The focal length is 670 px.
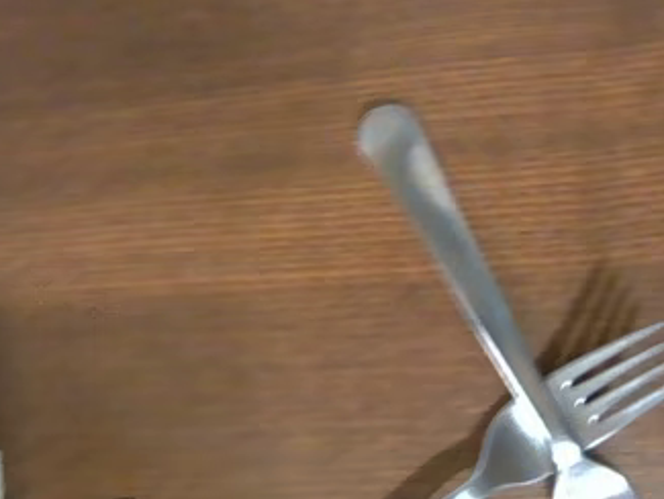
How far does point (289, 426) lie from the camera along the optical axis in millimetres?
208

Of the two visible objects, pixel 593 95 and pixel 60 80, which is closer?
pixel 593 95

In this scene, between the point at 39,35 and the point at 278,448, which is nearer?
the point at 278,448

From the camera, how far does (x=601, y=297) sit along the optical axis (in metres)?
0.20

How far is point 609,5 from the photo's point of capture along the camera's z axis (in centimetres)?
20.6

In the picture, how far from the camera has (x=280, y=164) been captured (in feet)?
0.71

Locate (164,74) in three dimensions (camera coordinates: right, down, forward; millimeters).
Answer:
(-53, -56, 222)

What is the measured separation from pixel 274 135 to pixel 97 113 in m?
0.06

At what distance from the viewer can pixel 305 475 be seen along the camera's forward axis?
20.6 centimetres

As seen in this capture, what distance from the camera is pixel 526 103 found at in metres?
0.21

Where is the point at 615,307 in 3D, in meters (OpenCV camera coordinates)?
(0.088, 0.018, 0.199)

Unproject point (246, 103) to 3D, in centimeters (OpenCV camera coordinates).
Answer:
(-2.7, -4.6, 21.8)

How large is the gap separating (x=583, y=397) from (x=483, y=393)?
0.03 metres

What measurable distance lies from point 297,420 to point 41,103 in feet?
0.43

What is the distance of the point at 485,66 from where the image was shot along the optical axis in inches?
8.25

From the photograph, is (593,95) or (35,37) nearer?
(593,95)

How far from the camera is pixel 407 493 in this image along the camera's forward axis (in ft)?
0.66

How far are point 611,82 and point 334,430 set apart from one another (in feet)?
0.46

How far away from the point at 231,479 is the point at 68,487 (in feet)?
0.18

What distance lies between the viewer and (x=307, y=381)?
209 mm

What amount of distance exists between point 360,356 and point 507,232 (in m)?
0.06
